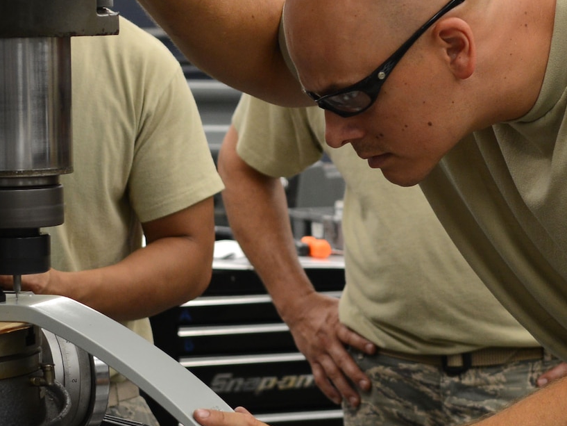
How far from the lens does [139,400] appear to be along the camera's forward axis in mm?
1786

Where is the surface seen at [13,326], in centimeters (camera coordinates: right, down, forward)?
(-22, 9, 109)

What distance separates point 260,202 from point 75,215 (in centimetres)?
60

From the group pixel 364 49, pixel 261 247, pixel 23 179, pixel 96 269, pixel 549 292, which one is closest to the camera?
pixel 23 179

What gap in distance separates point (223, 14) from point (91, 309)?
445mm

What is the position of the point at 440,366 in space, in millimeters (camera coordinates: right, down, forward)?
(251, 246, 2168)

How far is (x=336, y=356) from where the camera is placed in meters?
2.28

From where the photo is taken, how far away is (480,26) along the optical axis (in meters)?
1.25

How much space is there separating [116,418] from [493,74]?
0.47 meters

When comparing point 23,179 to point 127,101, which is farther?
point 127,101

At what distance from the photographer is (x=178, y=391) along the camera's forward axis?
3.48ft

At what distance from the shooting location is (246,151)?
2.39 m

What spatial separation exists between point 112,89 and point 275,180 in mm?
621

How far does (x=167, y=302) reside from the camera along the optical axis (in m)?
1.88

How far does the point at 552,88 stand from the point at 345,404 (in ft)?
3.72

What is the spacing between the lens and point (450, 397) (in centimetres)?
214

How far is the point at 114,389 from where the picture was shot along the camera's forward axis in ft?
5.75

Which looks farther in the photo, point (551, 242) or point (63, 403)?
point (551, 242)

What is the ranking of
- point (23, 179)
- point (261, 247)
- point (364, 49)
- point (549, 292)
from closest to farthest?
point (23, 179) < point (364, 49) < point (549, 292) < point (261, 247)

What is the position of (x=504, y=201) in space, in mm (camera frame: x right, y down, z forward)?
(232, -13, 1421)

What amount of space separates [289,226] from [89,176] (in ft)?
2.11

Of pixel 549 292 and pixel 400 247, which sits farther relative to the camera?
pixel 400 247

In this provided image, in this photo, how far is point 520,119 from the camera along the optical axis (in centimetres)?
132
